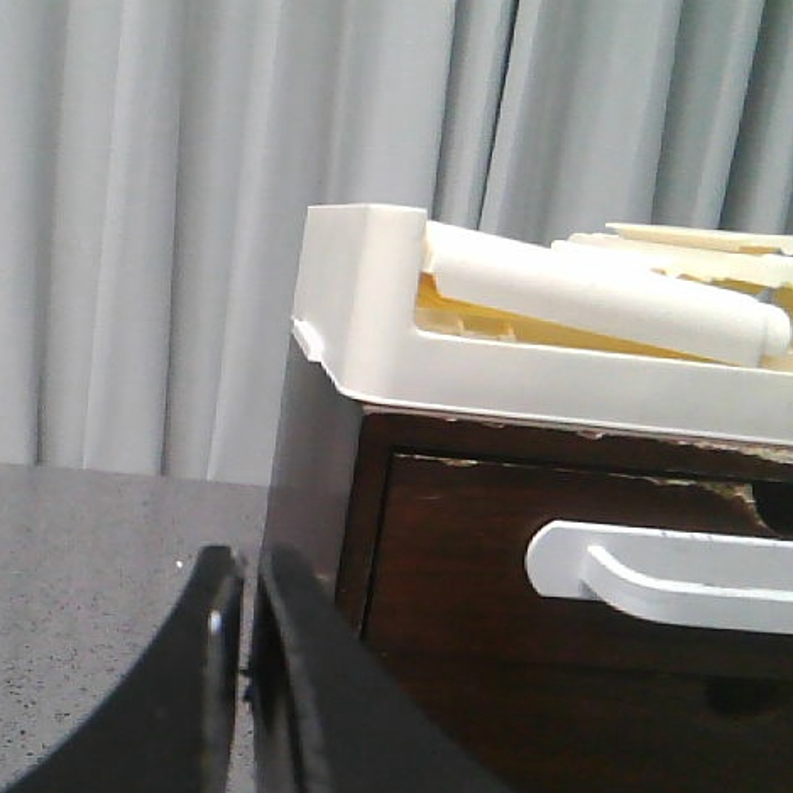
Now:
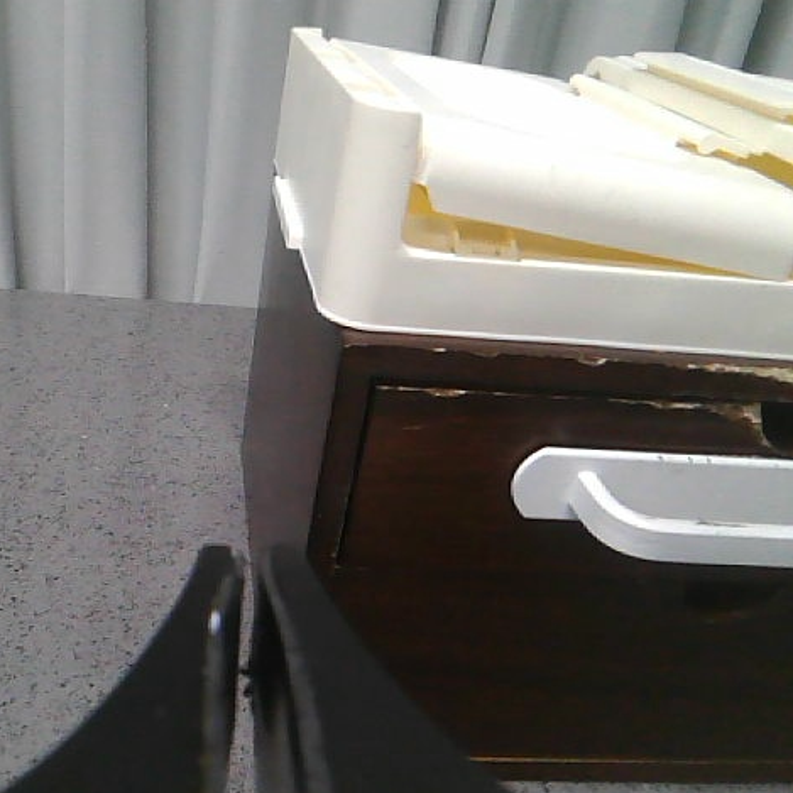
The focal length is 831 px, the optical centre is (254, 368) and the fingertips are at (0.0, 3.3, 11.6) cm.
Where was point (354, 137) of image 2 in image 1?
[370, 234]
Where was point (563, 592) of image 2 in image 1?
[587, 686]
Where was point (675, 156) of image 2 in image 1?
[648, 274]
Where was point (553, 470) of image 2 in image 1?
[564, 544]
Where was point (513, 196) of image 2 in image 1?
[508, 284]
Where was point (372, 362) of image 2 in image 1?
[390, 429]
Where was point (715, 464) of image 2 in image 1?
[716, 542]
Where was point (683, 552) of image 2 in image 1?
[695, 613]
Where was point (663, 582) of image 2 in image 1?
[685, 678]
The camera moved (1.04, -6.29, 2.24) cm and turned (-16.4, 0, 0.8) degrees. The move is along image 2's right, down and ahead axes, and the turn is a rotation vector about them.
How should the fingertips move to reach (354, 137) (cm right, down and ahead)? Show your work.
Same point in image 1: (370, 234)
Lens distortion: small
Corrected for the turn = (370, 234) rotated by (16.4, 0, -0.8) degrees = (377, -31)
Parallax in y = -31 - 137 = -168 px
Pixels from centre = -31 - 368 = -399 px
Depth = (focal length * move down - pixels from centre * move ahead) / parallax = (831 * (-6.29) - (-399) * 2.24) / (-168) = (-5226.99 - (-893.76)) / (-168) = -4333.23 / (-168) = 25.8 cm
Right of the camera = (x - centre x) * depth / focal length = (354 - 254) * 25.8 / 831 = 3.1 cm
Down from the camera = (y - centre y) * depth / focal length = (137 - 368) * 25.8 / 831 = -7.2 cm
Offset = (right, down, depth) - fingertips = (3.1, -7.2, 25.8) - (0.0, 3.3, 11.6) = (3.1, -10.5, 14.2) cm
Between the fingers? no
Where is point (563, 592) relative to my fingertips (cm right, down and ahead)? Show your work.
Same point in image 1: (587, 686)
Lens distortion: small
Corrected for the turn = (587, 686) rotated by (16.4, 0, -0.8) degrees = (569, 430)
Parallax in y = 430 - 592 = -162 px
Pixels from centre = 430 - 368 = 62 px
Depth = (focal length * move down - pixels from centre * move ahead) / parallax = (831 * (-6.29) - 62 * 2.24) / (-162) = (-5226.99 - 138.88) / (-162) = -5365.87 / (-162) = 33.1 cm
Right of the camera ≈ 12.2 cm
Down from the camera ≈ 8.8 cm
Offset = (right, down, depth) - fingertips = (12.2, 8.8, 33.1) - (0.0, 3.3, 11.6) = (12.2, 5.5, 21.5) cm
Between the fingers? no
